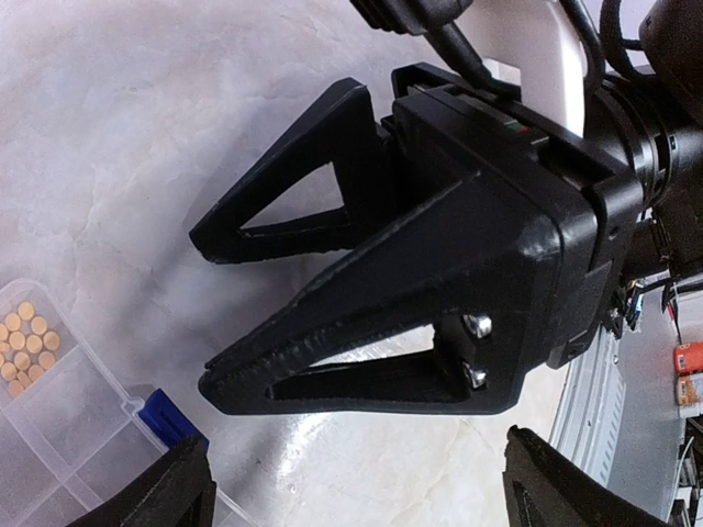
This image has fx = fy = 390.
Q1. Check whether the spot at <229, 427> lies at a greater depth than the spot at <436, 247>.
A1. yes

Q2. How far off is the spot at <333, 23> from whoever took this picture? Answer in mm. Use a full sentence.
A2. In this image, the depth of the spot at <333, 23> is roughly 219mm.

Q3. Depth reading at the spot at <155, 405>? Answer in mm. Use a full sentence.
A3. The distance between the lens and the spot at <155, 405> is 95mm.

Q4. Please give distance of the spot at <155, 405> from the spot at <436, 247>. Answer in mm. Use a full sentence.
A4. In the real scene, the spot at <155, 405> and the spot at <436, 247> are separated by 87mm, point to point.

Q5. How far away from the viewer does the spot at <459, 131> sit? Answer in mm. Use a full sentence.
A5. The camera sees the spot at <459, 131> at a depth of 83mm.

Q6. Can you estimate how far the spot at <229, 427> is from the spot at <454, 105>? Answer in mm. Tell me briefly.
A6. Straight-line distance, the spot at <454, 105> to the spot at <229, 427>: 124mm.

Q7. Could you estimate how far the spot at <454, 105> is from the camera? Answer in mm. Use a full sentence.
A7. As far as I can tell, the spot at <454, 105> is 93mm from the camera.

